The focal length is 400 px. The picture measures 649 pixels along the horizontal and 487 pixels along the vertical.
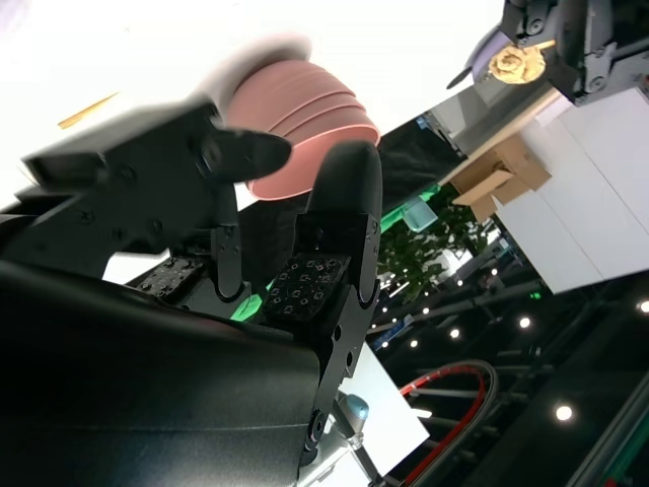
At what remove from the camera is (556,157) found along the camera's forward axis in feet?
6.656

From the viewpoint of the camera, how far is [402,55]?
19.68 inches

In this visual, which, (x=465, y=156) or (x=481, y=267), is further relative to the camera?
(x=481, y=267)

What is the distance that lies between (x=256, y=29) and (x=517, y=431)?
3827 mm

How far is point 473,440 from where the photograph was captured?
372.3 cm

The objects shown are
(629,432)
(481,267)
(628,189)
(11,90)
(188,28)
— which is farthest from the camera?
(481,267)

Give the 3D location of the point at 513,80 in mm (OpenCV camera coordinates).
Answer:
(281, -250, 599)

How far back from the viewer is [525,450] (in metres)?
3.163

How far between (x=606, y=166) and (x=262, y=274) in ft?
6.051

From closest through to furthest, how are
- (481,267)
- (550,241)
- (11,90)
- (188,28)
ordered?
(11,90) < (188,28) < (550,241) < (481,267)

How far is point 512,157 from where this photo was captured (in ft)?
6.687

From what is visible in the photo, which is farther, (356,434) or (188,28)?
(356,434)

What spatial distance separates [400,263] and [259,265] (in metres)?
3.195

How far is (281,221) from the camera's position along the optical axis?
94.7cm

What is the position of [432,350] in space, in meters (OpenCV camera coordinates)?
(1.285, 1.276, 4.889)

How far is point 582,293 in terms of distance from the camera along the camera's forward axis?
13.505 feet

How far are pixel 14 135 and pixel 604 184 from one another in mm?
2342

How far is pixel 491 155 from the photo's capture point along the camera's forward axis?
80.16 inches

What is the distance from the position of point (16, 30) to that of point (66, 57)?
27mm

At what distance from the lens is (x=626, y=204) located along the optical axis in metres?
1.949

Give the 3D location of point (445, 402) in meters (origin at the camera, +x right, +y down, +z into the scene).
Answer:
(1.330, 1.756, 4.481)

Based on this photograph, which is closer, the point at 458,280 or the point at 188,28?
the point at 188,28

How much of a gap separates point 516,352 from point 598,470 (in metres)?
1.795
